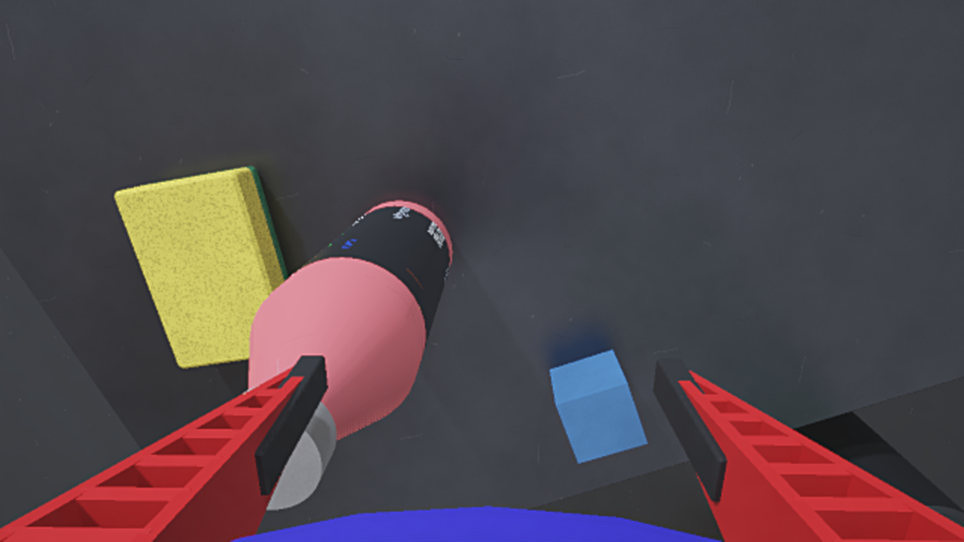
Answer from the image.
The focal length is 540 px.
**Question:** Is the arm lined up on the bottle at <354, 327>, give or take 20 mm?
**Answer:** no

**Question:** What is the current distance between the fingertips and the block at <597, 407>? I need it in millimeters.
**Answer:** About 200 mm.

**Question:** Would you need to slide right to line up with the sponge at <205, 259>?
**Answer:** no

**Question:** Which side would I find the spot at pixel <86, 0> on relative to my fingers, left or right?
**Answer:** Left, that's it.

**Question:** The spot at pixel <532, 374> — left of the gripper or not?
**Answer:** no

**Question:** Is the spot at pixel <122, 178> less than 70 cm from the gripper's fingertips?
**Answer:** yes

